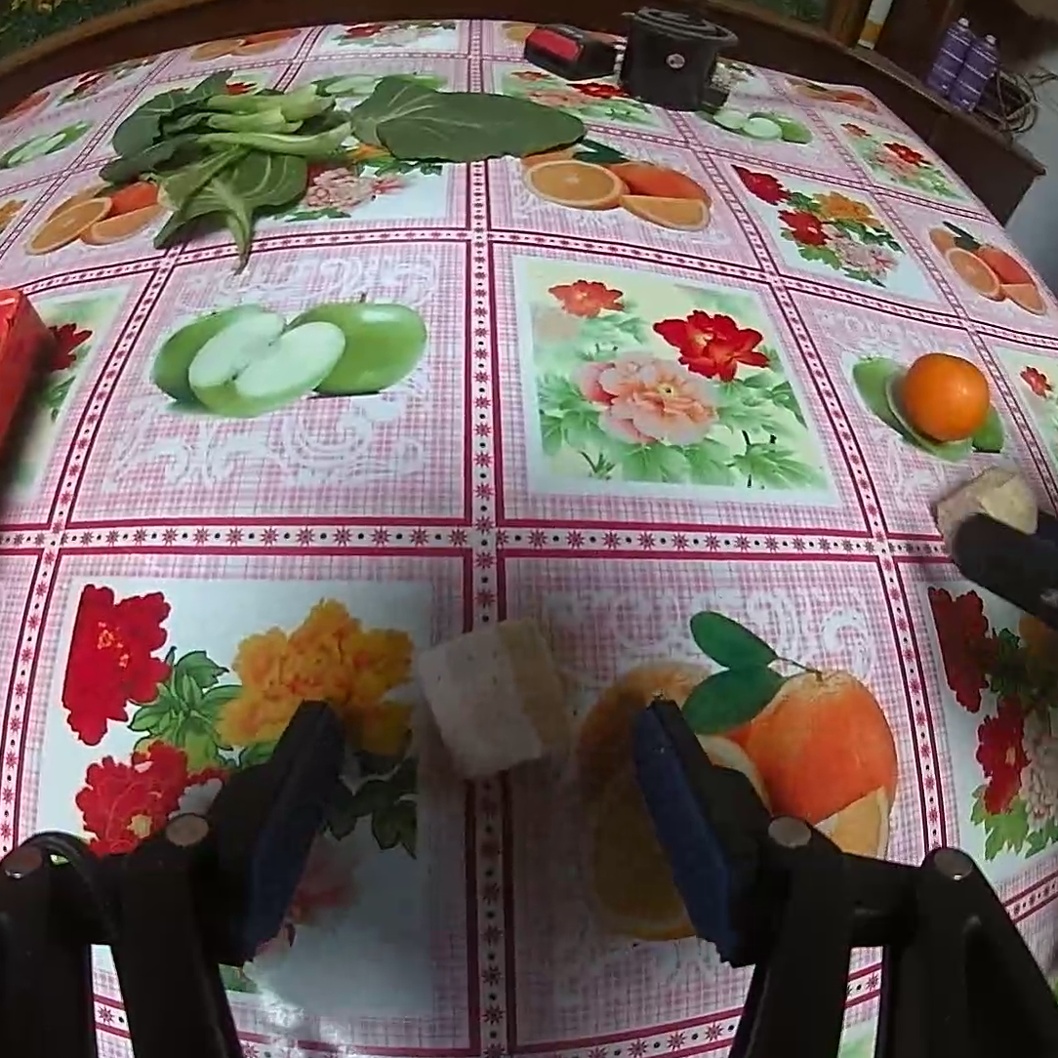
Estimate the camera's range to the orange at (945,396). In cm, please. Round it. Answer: 16
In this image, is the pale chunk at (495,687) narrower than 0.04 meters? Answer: yes
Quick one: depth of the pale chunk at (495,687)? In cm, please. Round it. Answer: 11
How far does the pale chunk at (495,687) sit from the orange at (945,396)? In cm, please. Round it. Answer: 18
